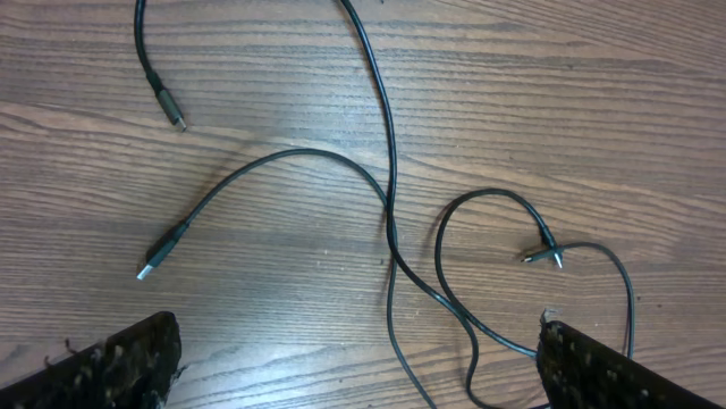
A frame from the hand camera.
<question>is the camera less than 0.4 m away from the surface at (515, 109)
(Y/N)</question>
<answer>Y</answer>
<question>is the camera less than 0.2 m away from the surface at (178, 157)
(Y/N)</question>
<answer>N</answer>
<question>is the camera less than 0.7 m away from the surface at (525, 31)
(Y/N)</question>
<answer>Y</answer>
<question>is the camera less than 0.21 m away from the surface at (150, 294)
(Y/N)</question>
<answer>N</answer>
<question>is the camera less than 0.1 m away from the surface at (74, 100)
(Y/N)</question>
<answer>N</answer>
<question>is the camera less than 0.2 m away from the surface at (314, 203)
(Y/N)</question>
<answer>N</answer>
